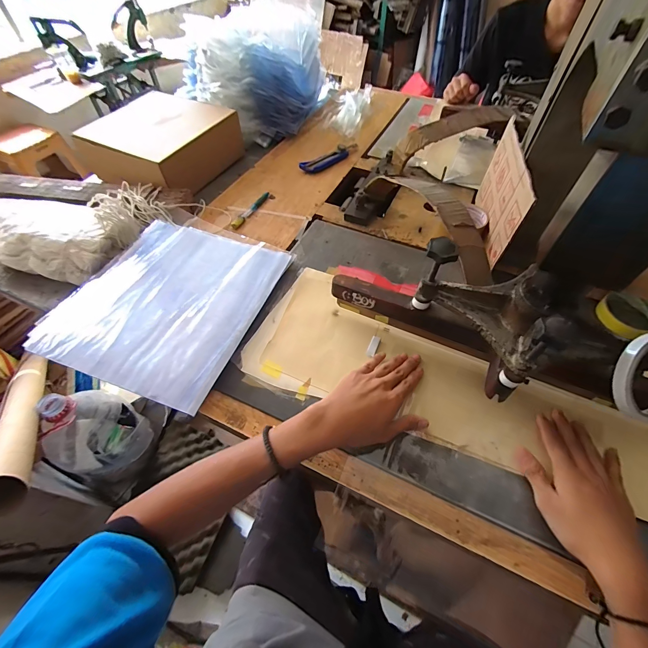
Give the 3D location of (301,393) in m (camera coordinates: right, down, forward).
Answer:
(-0.030, 0.093, 0.443)

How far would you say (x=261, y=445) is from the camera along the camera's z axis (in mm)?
356

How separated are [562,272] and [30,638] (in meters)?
0.514

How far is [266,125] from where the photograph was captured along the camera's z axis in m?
0.854

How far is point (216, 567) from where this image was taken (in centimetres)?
105.3

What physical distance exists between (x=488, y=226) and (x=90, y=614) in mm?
700

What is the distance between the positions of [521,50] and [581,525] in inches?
52.83

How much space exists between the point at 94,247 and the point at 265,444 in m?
0.463

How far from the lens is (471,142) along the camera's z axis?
0.834 metres

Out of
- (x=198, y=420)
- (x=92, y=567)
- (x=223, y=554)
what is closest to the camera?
(x=92, y=567)

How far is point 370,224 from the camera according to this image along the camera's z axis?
2.192 ft

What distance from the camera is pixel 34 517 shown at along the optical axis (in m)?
0.817

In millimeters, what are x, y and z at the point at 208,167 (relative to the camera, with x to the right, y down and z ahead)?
(-258, -351, 743)

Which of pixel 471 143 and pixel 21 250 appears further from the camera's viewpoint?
pixel 471 143

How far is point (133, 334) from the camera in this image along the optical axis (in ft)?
1.580

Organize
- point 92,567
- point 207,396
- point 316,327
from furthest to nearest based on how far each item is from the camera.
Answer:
point 316,327 > point 207,396 > point 92,567

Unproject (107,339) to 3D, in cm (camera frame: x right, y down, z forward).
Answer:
(-31.5, 2.2, 48.1)

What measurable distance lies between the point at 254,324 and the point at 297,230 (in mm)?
247

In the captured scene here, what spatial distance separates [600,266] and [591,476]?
8.76 inches

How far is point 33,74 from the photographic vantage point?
6.012ft

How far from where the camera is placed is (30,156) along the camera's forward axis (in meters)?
1.779

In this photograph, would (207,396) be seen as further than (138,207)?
No

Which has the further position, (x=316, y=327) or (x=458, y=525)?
(x=316, y=327)
